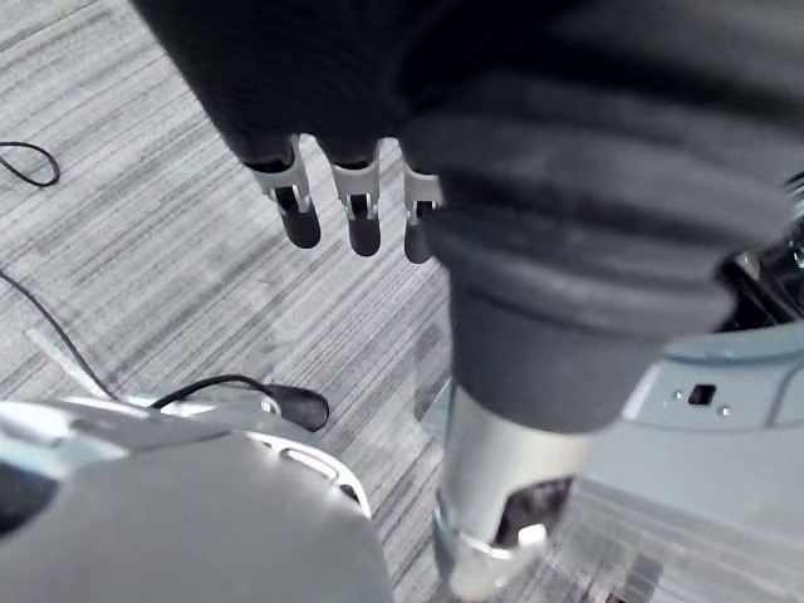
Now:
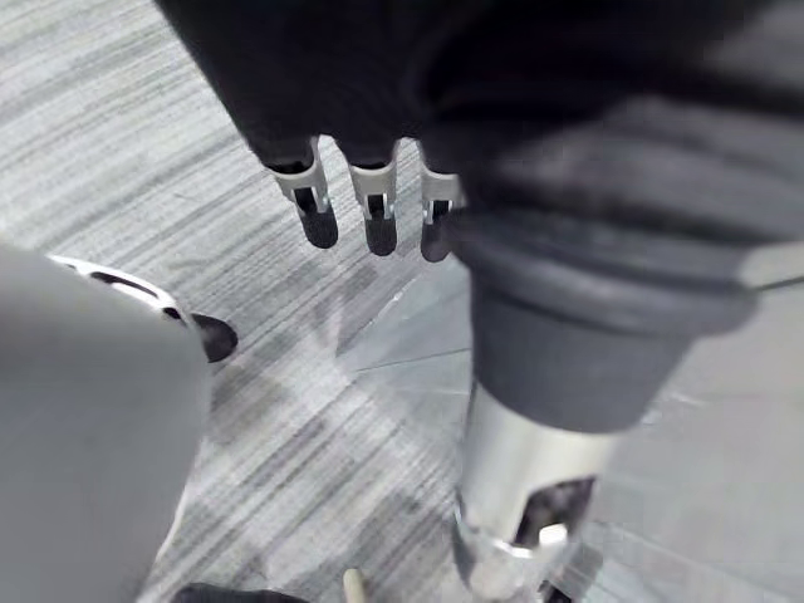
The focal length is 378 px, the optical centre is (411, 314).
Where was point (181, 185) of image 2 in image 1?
[263, 269]
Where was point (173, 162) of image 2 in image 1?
[253, 248]
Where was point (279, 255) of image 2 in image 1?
[356, 327]
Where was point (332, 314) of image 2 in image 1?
[407, 376]
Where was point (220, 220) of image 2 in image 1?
[301, 299]
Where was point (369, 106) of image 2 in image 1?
on the gripper
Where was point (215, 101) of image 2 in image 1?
hidden
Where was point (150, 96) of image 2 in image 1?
[221, 182]
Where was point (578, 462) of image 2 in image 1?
on the gripper
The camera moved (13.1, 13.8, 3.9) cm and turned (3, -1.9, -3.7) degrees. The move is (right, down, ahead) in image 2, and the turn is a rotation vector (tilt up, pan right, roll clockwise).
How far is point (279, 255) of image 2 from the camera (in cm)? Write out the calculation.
Match in image 1: (356, 327)
Lens distortion: small
Corrected for the turn = (356, 327) rotated by (-3, 1.9, 3.7) degrees = (367, 344)
Parallax in y = 344 - 255 = 89 px
Pixels from centre = 344 - 314 = 30 px
Depth = (focal length × move down - pixels from centre × move ahead) / parallax = (378 × 13.8 - 30 × 3.9) / 89 = (5216.4 - 117) / 89 = 5099.4 / 89 = 57.3 cm
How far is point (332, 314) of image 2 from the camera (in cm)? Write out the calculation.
Match in image 1: (407, 376)
Lens distortion: small
Corrected for the turn = (407, 376) rotated by (-3, 1.9, 3.7) degrees = (415, 397)
Parallax in x = 415 - 332 = 83 px
Pixels from centre = 415 - 411 = 4 px
Depth = (focal length × move right - pixels from centre × move ahead) / parallax = (378 × 13.1 - 4 × 3.9) / 83 = (4951.8 - 15.6) / 83 = 4936.2 / 83 = 59.5 cm
